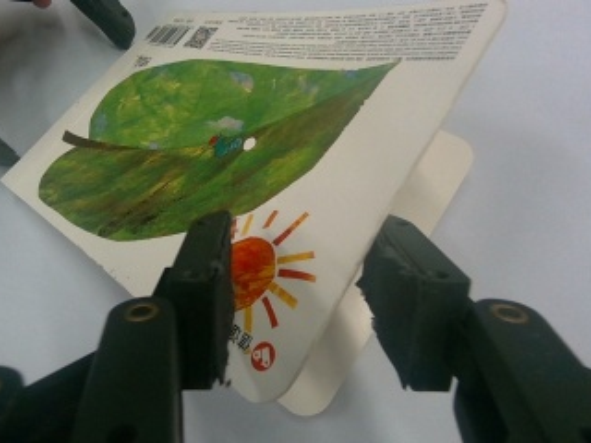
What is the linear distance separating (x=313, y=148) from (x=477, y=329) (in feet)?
0.277

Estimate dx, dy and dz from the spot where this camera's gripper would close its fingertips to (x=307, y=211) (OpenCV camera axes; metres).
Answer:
(0.004, -0.009, 0.007)

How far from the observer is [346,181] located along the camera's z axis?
0.112 metres

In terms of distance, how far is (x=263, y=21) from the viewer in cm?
19.1

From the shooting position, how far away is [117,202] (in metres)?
0.172

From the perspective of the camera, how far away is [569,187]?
171mm

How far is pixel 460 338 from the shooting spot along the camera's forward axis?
2.85 inches

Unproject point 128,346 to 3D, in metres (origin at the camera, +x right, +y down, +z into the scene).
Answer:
(-0.025, 0.019, 0.059)

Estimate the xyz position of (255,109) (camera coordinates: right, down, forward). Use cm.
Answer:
(-1.7, -4.6, 16.5)

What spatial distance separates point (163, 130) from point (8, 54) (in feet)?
0.528

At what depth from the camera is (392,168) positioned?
0.102 metres

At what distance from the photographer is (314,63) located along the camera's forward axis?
0.161 metres

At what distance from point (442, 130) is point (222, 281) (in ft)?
0.483

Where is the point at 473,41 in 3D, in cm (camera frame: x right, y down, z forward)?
(5.6, -5.7, 13.0)

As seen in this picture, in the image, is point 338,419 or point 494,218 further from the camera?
point 494,218

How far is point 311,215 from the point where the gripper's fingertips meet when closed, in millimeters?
10

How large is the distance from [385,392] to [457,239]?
0.217ft

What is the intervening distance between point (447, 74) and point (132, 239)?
12.9 centimetres

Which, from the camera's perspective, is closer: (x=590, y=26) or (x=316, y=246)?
(x=316, y=246)

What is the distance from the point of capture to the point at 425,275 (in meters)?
0.073

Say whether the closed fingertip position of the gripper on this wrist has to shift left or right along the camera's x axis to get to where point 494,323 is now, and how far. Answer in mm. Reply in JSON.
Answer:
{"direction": "right", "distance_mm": 32}

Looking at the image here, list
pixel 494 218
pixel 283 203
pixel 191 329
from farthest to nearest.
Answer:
pixel 494 218 → pixel 283 203 → pixel 191 329

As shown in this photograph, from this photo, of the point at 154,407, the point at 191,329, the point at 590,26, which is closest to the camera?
the point at 154,407

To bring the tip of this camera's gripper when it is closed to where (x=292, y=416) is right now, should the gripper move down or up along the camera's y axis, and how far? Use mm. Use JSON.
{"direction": "down", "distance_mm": 63}

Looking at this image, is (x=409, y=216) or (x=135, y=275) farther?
(x=409, y=216)

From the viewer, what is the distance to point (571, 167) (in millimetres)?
174

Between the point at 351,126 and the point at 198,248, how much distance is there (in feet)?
0.245
